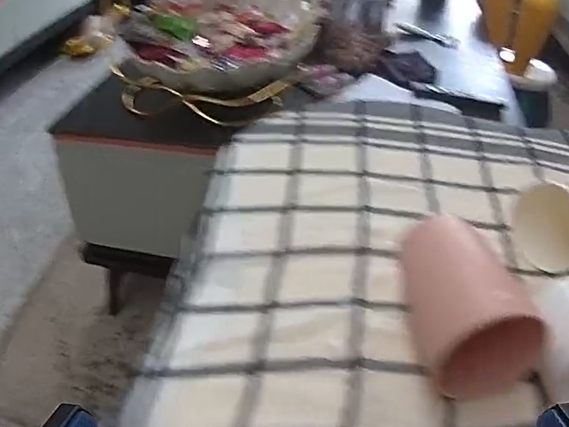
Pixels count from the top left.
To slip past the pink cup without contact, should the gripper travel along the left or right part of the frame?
Left

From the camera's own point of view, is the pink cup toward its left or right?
Right

